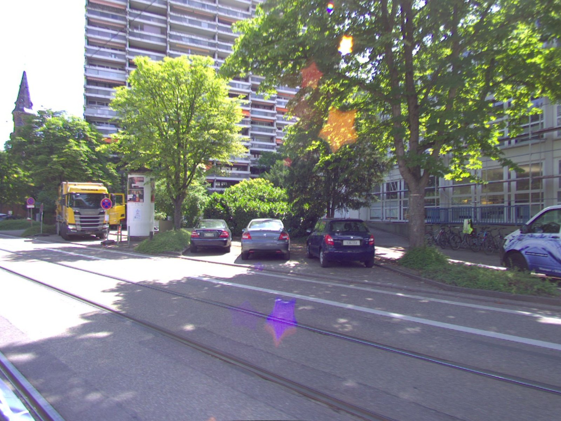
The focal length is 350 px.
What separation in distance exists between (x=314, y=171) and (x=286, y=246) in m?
4.15

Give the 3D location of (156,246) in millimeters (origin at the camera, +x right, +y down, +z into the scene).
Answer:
(-5412, 1537, 15121)

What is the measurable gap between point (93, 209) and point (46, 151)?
1066 centimetres

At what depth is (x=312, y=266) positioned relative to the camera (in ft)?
37.5

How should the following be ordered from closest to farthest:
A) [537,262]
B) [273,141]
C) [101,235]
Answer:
[537,262]
[101,235]
[273,141]

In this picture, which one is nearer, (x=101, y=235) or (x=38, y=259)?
(x=38, y=259)

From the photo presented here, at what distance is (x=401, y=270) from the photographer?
9.98 m

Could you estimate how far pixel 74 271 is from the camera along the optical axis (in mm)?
9959

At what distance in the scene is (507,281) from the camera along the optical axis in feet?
23.8

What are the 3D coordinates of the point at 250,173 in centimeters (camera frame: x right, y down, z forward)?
(-515, -625, 6084)

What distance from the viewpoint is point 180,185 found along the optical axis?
62.1ft

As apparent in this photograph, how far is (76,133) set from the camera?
30.4 m

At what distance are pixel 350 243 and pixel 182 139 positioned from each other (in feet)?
40.5

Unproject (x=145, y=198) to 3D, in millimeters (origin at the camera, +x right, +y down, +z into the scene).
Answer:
(-7963, -677, 20430)

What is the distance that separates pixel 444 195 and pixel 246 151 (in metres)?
15.2

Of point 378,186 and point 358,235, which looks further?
point 378,186

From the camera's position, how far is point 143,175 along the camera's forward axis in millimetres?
20404

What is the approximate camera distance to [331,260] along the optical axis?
1030 centimetres

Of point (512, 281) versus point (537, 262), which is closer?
point (512, 281)

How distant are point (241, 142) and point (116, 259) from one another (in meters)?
8.40

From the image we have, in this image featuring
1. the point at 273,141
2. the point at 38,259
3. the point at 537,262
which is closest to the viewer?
the point at 537,262

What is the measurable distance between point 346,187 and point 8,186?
52.0 metres

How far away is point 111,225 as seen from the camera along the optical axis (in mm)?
23065
